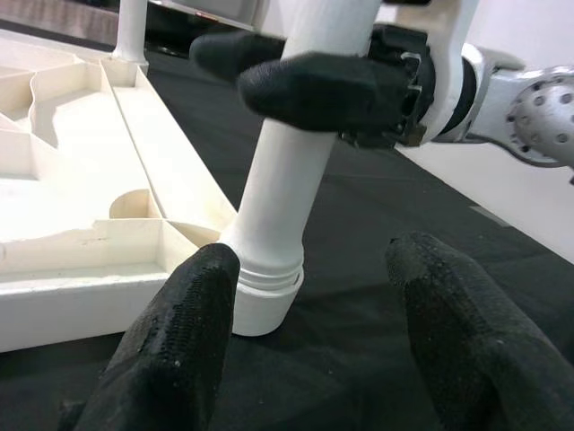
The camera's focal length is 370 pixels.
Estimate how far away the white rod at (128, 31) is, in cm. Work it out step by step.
Actual size ~ 3.8 cm
Edges: (117, 31), (144, 31)
Size in pixels = 144 - 117 = 27 px
Distance = focal length * actual size / size in pixels = 370 * 3.8 / 27 = 52.1 cm
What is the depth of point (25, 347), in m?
0.159
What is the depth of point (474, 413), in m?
0.062
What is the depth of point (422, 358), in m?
0.079
